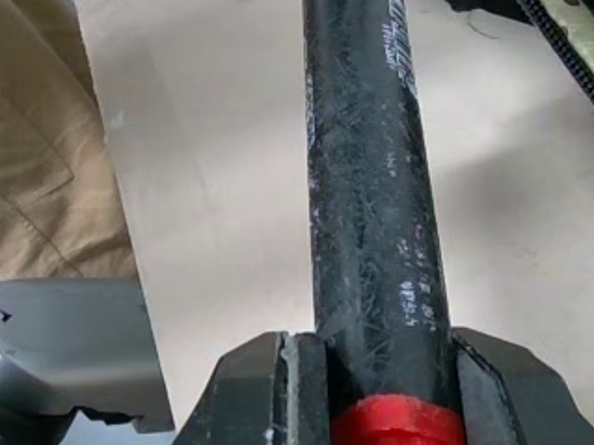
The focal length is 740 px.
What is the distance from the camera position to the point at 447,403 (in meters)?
0.082

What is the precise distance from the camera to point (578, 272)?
0.664 ft

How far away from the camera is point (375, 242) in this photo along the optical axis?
97 millimetres

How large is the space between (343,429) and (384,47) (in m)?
0.070

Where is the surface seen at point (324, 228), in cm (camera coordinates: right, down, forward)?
(0.4, 0.1, 10.4)

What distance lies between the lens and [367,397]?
0.080 m

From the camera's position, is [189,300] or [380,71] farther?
[189,300]

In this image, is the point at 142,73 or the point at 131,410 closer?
the point at 142,73

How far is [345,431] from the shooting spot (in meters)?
0.077

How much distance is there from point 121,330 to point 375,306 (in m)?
0.388

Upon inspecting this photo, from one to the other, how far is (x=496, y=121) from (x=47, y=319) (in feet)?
0.955

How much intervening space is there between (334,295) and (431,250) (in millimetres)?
16

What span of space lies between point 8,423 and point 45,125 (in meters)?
0.474

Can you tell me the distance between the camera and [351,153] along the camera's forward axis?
10.9 centimetres

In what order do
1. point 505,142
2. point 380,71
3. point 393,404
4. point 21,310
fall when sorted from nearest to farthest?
point 393,404
point 380,71
point 505,142
point 21,310

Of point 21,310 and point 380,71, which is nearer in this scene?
point 380,71

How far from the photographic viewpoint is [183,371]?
0.227 meters

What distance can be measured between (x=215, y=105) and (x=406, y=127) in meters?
0.185

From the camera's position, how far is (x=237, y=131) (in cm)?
27.8

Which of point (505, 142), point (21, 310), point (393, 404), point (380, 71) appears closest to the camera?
point (393, 404)

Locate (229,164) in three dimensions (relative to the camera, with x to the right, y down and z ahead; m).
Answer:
(-0.024, -0.021, 0.270)

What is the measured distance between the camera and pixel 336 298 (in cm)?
9.4

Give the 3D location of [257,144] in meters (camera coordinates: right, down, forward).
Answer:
(-0.014, -0.028, 0.271)
